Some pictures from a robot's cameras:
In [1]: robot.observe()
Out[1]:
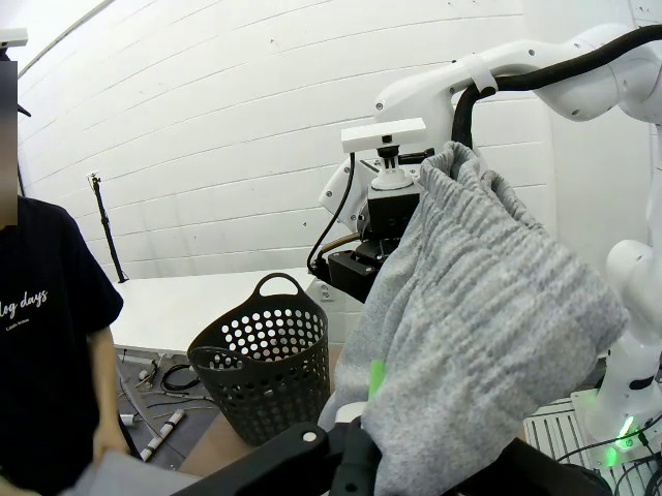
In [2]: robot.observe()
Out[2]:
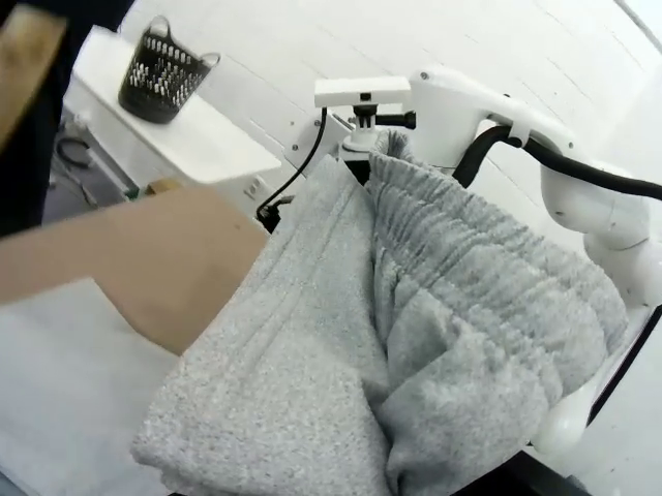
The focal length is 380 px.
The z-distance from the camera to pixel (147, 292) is 0.47 metres.
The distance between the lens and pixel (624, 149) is 1.49 metres.
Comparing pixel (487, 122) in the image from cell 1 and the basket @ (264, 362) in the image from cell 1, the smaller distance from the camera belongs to the basket @ (264, 362) in the image from cell 1.
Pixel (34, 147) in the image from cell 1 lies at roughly 2.25 metres from the camera.
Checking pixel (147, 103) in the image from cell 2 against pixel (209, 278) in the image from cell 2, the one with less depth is pixel (209, 278) in the image from cell 2.
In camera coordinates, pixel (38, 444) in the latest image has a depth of 0.23 metres.
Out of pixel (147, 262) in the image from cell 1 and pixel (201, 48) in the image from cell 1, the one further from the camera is pixel (147, 262) in the image from cell 1.
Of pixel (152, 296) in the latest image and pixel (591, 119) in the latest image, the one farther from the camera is pixel (591, 119) in the latest image.
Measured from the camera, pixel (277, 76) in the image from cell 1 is 1.75 metres away.
